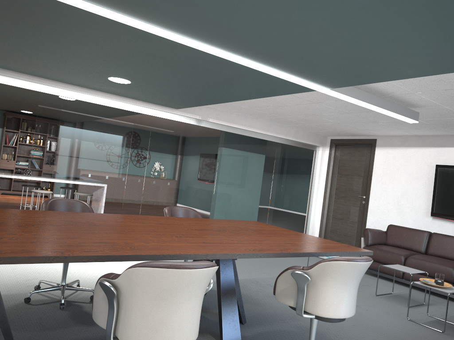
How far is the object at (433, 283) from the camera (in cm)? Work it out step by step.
Opposite edges: (419, 278), (451, 287)
True size ≈ 31.2 cm
Size in pixels = √((451 − 419)² + (287 − 278)²) = 33 px
Focal length ≈ 390 px
Depth = focal length × true size ÷ size in pixels = 390 × 31.2 ÷ 33 = 368.7 cm
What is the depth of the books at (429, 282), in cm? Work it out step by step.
Opposite edges: (421, 279), (437, 285)
True size ≈ 15.3 cm
Size in pixels = √((437 − 421)² + (285 − 279)²) = 17 px
Depth = focal length × true size ÷ size in pixels = 390 × 15.3 ÷ 17 = 351.0 cm
